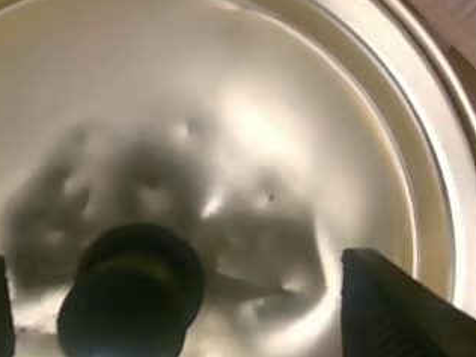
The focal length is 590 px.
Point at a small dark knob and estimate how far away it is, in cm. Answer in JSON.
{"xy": [131, 306], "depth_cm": 10.1}
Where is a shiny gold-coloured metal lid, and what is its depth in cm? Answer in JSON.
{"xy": [71, 65], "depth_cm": 13.0}
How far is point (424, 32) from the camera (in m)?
0.131
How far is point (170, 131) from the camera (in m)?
0.129
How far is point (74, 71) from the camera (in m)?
0.130
